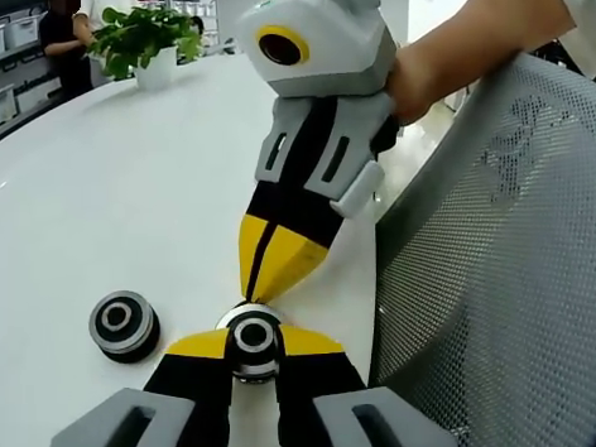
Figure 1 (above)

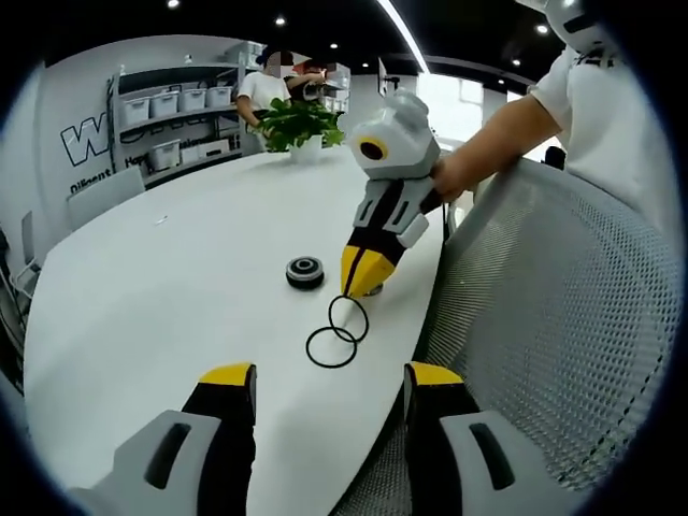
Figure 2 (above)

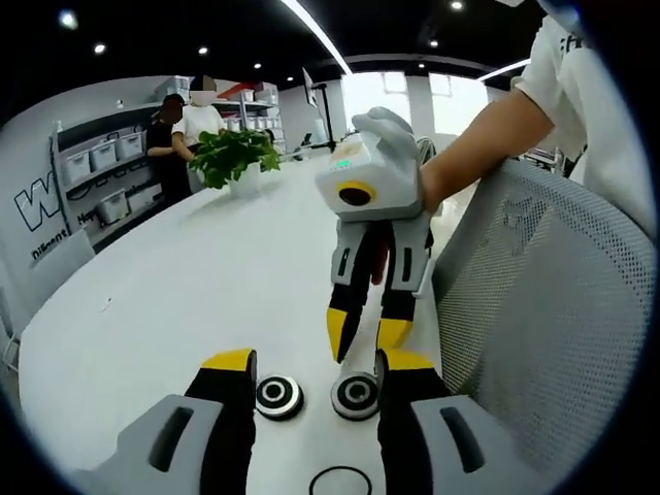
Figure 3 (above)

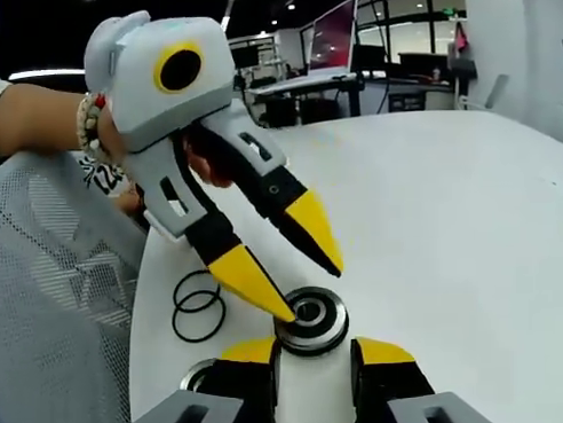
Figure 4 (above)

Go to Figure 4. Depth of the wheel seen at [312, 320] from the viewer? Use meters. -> About 0.120 m from the camera.
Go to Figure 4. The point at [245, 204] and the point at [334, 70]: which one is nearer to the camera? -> The point at [245, 204] is closer to the camera.
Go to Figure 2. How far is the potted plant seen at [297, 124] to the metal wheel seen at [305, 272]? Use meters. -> Roughly 0.775 m in a straight line.
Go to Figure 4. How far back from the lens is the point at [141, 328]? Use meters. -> Roughly 0.154 m.
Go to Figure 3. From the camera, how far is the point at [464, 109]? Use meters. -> Its depth is about 3.582 m.
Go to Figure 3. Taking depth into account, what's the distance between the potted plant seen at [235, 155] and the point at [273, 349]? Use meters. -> Approximately 0.707 m.
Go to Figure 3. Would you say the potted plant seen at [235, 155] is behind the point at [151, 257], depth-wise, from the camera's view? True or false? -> true
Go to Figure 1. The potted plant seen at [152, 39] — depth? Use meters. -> Its depth is about 0.529 m.
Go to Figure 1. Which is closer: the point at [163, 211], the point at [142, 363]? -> The nearer one is the point at [142, 363].
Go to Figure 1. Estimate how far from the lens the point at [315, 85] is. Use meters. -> Its depth is about 0.138 m.
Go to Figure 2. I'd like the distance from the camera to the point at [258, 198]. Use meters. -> The point at [258, 198] sits about 0.519 m away.
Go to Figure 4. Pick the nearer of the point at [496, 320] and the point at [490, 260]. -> The point at [496, 320] is nearer the lens.
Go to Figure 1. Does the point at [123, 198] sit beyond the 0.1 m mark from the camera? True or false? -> true
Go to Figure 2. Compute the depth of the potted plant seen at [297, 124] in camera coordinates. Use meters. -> About 0.769 m from the camera.
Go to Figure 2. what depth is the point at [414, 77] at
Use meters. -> Approximately 3.731 m.
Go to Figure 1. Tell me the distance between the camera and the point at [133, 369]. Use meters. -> Somewhere near 0.114 m.
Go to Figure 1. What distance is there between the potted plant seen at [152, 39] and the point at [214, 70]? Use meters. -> About 0.369 m.
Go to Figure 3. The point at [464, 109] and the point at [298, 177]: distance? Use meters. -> Roughly 5.270 m in a straight line.
